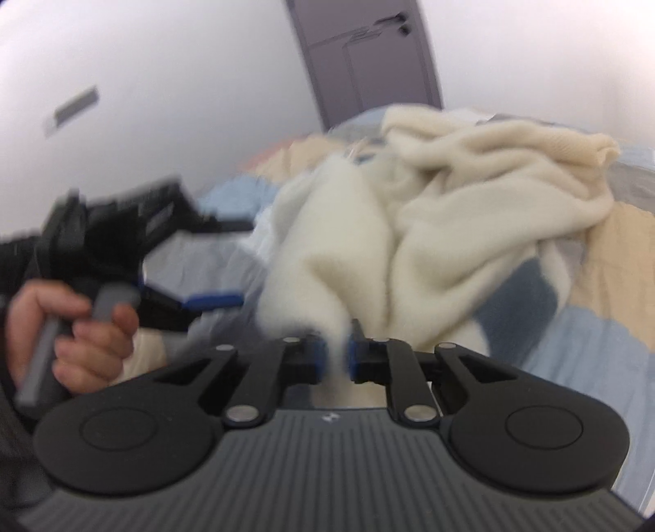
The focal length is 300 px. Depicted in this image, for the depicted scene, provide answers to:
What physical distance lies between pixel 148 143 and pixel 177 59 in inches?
20.08

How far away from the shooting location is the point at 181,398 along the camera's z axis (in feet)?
0.189

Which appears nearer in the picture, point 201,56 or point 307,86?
point 201,56

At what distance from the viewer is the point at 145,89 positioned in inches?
48.51

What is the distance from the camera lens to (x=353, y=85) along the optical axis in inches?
60.56

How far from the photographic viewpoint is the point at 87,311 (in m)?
0.150

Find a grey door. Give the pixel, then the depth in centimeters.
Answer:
(360, 61), 139.8 centimeters

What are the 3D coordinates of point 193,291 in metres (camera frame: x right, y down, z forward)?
(-0.195, 0.048, 0.387)

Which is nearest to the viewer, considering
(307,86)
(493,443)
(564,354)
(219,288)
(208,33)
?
(493,443)

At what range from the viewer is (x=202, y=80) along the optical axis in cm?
140.9

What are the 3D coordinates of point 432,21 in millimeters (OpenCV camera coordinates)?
(423, -1012, 961)

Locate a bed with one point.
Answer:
(606, 327)

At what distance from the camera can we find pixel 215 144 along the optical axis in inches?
63.00

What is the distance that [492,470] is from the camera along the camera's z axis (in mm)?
38

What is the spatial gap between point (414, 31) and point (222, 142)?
1.216 m

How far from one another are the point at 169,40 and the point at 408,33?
1.281 metres

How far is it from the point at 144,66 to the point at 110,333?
5.692 feet

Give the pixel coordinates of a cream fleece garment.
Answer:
(471, 229)

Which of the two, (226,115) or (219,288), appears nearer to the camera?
(219,288)

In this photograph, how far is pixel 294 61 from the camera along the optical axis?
1670 millimetres
